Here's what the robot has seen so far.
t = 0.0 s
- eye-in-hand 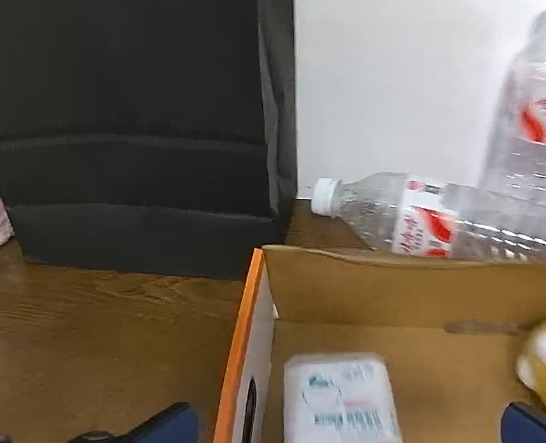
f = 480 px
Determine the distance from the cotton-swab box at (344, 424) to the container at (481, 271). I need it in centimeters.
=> Approx. 13.7 centimeters.
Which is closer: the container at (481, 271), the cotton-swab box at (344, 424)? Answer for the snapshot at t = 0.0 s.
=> The cotton-swab box.
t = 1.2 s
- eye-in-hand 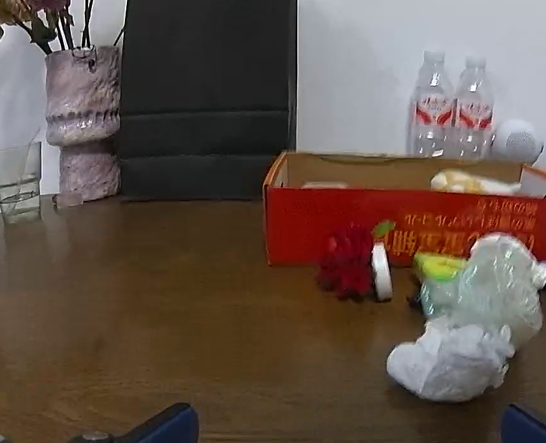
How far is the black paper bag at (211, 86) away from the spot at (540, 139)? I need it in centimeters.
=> Approx. 50.1 centimeters.
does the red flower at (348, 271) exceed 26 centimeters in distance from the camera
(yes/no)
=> Yes.
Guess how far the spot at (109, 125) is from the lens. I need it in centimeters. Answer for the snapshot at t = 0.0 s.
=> Approx. 32.1 centimeters.
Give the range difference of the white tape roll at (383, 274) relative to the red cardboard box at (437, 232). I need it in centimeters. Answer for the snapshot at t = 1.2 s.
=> Approx. -6.8 centimeters.
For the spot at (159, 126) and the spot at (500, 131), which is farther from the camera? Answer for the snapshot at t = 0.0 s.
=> The spot at (500, 131).
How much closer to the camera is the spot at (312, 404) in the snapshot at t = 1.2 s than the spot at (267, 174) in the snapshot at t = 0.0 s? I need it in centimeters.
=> 9.2 centimeters.
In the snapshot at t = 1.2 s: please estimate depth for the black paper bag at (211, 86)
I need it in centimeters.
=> Approx. 64.6 centimeters.
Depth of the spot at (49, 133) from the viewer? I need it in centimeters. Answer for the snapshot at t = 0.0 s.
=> Approx. 33.5 centimeters.
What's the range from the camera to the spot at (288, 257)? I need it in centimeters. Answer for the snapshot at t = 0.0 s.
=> Approx. 30.5 centimeters.
